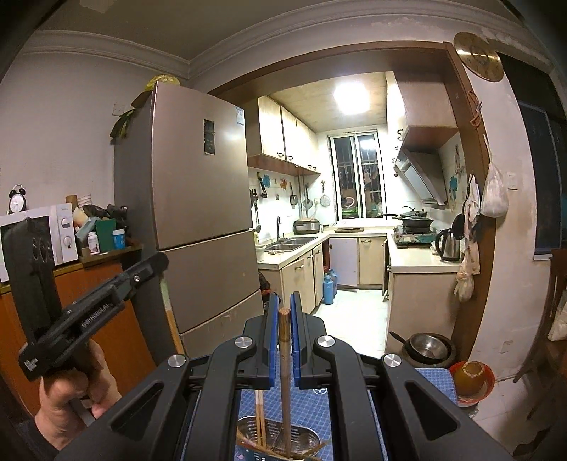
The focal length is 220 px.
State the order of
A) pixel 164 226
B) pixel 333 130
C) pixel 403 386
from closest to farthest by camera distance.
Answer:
1. pixel 403 386
2. pixel 164 226
3. pixel 333 130

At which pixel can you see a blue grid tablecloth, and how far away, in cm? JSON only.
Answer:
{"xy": [312, 408], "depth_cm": 43.0}

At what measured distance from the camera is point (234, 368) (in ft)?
0.214

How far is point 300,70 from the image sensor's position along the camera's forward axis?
106.1 centimetres

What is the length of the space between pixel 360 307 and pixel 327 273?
0.615 meters

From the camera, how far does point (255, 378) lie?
0.214 feet

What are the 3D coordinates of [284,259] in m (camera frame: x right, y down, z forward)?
(0.015, 0.144, 1.727)

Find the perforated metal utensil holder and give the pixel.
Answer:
(248, 431)

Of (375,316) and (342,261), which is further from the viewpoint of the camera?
(342,261)

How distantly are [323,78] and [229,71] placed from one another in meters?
0.669

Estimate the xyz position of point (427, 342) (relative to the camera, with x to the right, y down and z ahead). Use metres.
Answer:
(0.969, 0.674, 1.112)

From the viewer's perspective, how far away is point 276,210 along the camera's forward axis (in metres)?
2.717

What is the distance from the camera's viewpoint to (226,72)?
120.3 centimetres

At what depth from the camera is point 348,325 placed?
6.594ft

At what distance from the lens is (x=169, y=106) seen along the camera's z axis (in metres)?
0.675

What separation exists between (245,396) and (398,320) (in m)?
1.197

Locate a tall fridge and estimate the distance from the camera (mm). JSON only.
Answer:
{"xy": [198, 220], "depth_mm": 862}

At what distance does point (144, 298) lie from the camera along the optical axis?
2.937ft

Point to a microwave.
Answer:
(43, 234)

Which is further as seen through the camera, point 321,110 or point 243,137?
point 321,110

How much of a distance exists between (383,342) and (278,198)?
2060 millimetres
